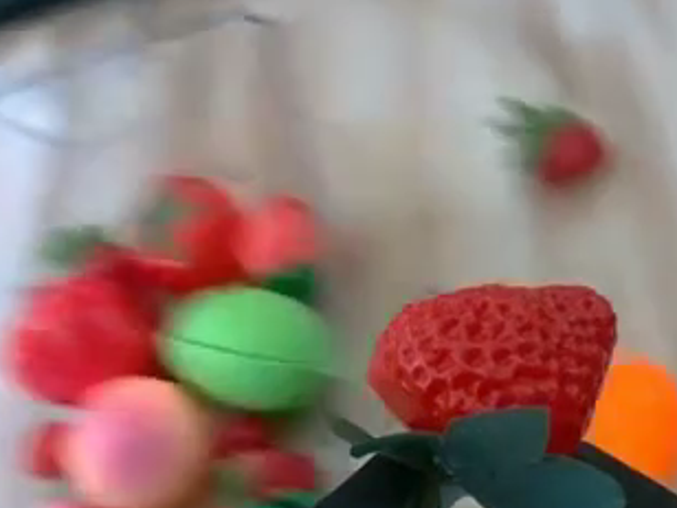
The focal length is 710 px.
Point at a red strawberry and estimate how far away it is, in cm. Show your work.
Position in the image: (80, 341)
Edges: (4, 365), (146, 310)
Apparent span = sqrt((146 - 4)**2 + (365 - 310)**2) = 152 px
True span ~ 5.9 cm
Distance = focal length * true span / apparent span = 710 * 5.9 / 152 = 27.6 cm
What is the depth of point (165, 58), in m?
0.44
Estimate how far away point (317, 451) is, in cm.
28.7
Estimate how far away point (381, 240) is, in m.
0.33
